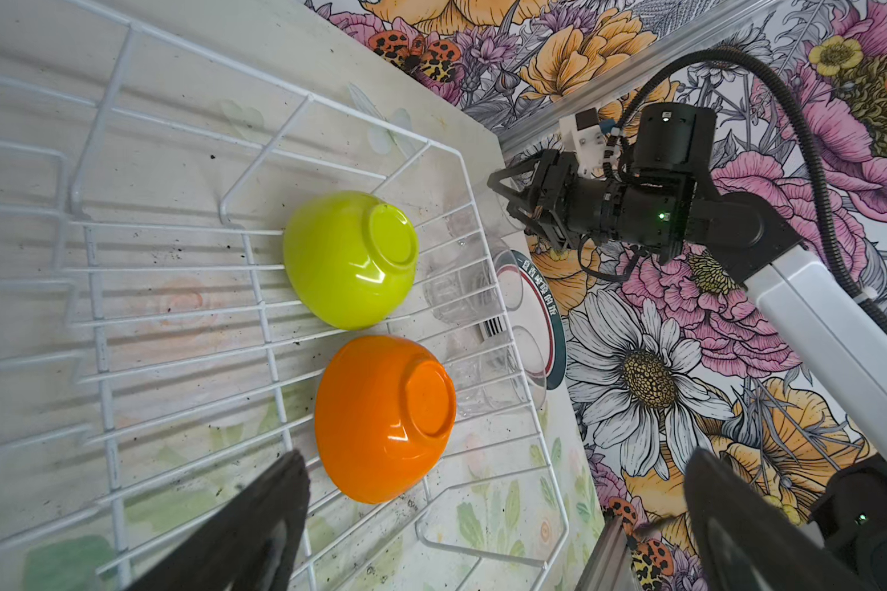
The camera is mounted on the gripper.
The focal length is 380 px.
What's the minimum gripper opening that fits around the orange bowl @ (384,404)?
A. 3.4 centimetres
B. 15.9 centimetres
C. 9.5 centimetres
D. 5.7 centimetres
C

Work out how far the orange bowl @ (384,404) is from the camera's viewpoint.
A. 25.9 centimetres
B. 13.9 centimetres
A

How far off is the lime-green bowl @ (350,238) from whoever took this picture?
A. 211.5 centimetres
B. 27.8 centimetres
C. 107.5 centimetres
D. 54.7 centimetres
B

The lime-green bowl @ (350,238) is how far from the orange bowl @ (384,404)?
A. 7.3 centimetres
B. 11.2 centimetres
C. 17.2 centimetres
B

